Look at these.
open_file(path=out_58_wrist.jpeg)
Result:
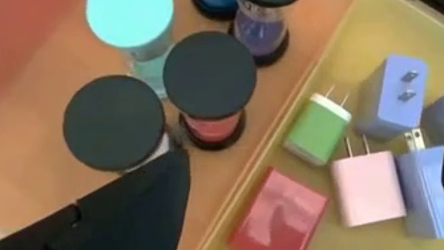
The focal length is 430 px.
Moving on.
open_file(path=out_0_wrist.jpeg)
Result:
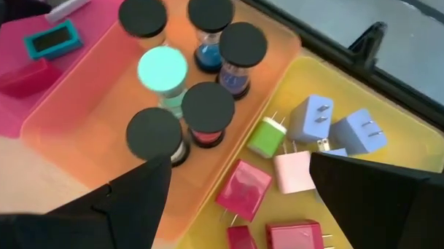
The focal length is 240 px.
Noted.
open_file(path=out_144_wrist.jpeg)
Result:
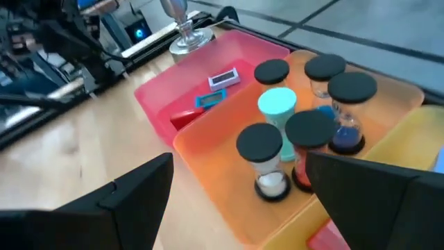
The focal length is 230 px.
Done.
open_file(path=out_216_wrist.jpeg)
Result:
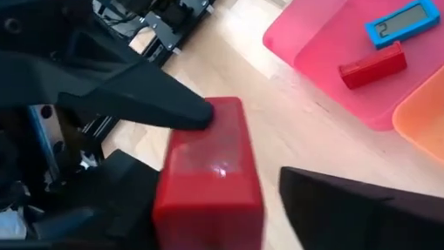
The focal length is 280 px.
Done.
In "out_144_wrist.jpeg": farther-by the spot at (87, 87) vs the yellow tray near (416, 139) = 0.389 meters
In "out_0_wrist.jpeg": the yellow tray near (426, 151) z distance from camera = 0.266 meters
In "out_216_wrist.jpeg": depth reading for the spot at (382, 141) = 0.314 meters
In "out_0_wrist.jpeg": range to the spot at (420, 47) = 1.352 meters
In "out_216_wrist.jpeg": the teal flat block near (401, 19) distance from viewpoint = 0.332 meters
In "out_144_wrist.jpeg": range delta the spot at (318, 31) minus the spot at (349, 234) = 1.961 meters
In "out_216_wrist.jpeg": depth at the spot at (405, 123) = 0.269 meters
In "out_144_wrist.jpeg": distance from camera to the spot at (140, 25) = 2.494 meters
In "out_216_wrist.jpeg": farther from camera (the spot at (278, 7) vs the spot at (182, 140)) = the spot at (278, 7)
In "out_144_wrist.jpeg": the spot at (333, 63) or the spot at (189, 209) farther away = the spot at (189, 209)
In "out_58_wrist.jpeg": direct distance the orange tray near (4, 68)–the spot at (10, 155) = 0.059 meters
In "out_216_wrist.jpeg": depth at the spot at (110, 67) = 0.103 meters
